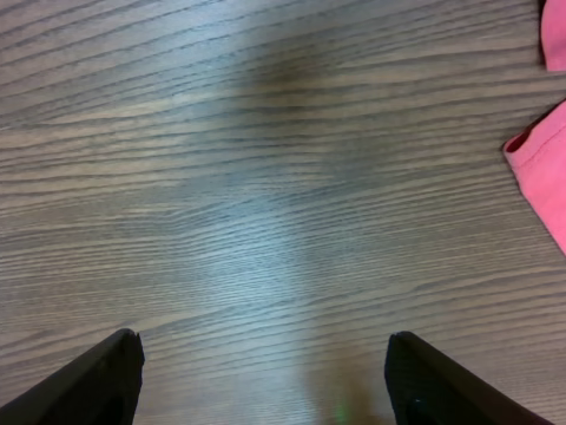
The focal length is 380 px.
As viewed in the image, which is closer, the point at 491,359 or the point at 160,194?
the point at 160,194

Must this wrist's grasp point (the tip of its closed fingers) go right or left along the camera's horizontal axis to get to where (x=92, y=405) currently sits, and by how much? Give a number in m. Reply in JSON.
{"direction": "left", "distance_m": 0.030}

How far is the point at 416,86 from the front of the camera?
0.222m

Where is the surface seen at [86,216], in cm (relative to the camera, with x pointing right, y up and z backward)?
(-13.5, -0.3, -25.6)

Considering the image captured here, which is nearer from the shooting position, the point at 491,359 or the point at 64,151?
the point at 64,151

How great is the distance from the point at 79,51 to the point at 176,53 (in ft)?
0.178

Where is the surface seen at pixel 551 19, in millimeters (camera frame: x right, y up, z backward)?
(138, 100, -203)

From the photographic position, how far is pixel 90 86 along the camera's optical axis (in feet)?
0.707

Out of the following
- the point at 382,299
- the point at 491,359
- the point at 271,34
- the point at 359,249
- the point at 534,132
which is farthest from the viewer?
the point at 491,359

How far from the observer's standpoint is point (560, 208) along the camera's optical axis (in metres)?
0.259

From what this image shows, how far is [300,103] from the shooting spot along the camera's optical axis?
0.225 m

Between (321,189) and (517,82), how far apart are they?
12.7 centimetres

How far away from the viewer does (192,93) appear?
0.220 m

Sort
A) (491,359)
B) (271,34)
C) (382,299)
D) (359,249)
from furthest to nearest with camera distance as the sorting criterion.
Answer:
(491,359)
(382,299)
(359,249)
(271,34)

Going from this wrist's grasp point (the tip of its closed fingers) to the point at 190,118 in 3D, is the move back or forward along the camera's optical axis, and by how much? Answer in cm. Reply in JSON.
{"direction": "forward", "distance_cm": 13.2}

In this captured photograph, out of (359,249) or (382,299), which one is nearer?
(359,249)

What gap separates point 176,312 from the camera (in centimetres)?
29.8

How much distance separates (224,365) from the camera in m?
0.328

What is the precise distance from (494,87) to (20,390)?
450 mm

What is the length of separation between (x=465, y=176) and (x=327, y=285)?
120 mm

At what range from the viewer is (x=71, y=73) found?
8.35 inches

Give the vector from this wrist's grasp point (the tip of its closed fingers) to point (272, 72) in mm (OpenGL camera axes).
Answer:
(-1, 113, -121)

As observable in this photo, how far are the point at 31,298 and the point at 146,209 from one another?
0.430 ft

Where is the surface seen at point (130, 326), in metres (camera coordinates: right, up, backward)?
(-0.124, -0.093, -0.305)

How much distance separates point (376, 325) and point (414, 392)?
240 millimetres

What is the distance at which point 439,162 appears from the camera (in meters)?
0.245

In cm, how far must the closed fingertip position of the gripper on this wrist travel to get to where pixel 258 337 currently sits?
23.0
